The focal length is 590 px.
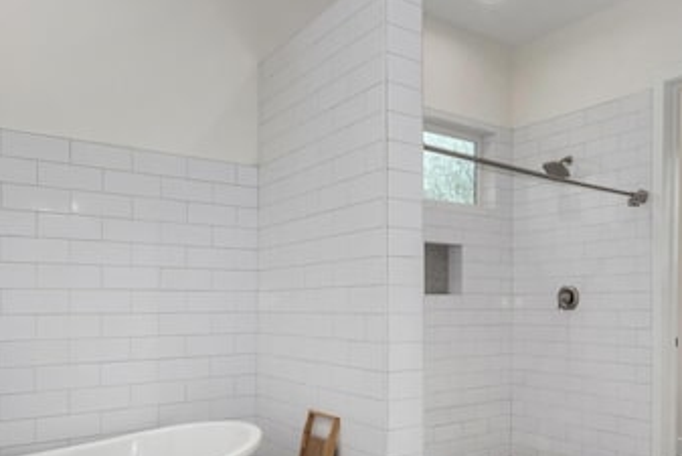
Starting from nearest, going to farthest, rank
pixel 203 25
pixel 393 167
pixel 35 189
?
pixel 393 167 → pixel 35 189 → pixel 203 25

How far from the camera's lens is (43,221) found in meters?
2.77

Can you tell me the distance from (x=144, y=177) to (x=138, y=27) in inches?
27.9

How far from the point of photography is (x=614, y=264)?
11.5ft

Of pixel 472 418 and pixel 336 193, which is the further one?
pixel 472 418

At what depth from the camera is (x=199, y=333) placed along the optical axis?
307cm

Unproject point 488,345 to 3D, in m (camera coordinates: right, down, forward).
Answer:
(1.06, 0.84, 4.05)

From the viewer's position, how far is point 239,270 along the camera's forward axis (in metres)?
3.22

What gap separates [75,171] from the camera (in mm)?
2865

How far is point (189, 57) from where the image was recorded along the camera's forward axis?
322 cm

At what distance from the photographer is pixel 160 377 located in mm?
2945

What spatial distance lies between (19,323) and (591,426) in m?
3.19

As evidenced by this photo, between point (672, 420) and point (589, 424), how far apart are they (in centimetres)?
52

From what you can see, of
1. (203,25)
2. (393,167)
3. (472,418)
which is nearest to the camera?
(393,167)

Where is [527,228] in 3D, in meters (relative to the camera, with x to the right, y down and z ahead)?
(1.34, 0.00, 4.14)

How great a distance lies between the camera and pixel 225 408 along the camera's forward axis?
3099 mm

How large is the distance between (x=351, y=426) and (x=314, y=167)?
3.87 feet

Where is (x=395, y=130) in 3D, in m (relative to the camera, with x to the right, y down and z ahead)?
(0.22, -0.37, 2.36)

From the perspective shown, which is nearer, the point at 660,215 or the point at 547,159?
the point at 660,215

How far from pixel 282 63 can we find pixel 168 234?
1023mm

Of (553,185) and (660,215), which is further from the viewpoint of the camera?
(553,185)

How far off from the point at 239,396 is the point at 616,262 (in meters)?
2.37

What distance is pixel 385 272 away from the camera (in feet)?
7.51
